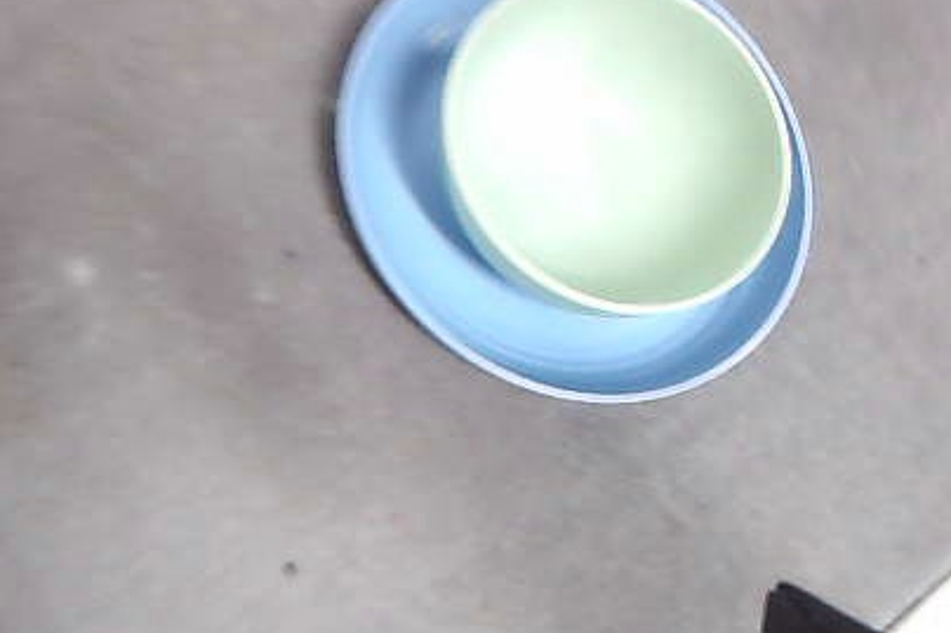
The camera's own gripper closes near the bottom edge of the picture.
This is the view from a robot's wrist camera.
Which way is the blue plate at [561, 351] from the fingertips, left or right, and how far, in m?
Approximately 0.075 m right.
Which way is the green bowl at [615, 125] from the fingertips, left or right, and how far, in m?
Approximately 0.106 m right.
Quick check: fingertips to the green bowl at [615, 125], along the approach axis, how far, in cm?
37.4 cm forward.
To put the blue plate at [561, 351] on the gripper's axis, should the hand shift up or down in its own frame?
It's down.
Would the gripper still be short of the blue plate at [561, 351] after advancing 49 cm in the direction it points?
No.
